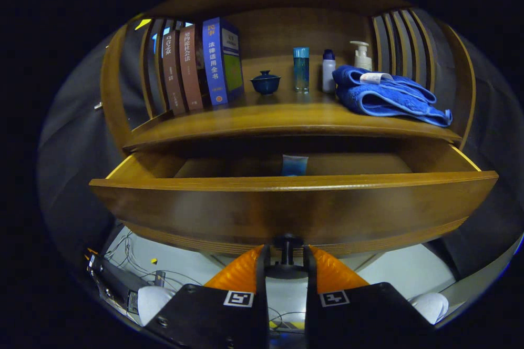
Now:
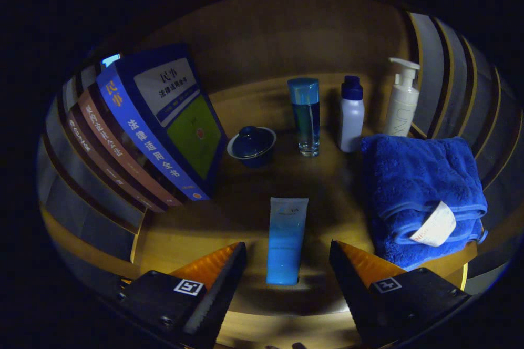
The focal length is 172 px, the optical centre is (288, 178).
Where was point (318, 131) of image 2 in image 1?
[308, 79]
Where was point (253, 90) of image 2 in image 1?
[269, 60]
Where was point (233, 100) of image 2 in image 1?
[256, 64]
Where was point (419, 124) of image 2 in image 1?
hidden
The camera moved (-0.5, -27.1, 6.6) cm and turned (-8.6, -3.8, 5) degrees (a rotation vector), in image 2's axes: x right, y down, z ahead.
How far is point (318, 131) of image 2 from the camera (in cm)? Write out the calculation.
Match in image 1: (308, 79)
Lens distortion: too large to triangulate
Depth ≈ 24.1 cm
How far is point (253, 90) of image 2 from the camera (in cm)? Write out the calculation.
Match in image 1: (269, 60)
Lens distortion: too large to triangulate
Depth ≈ 26.4 cm
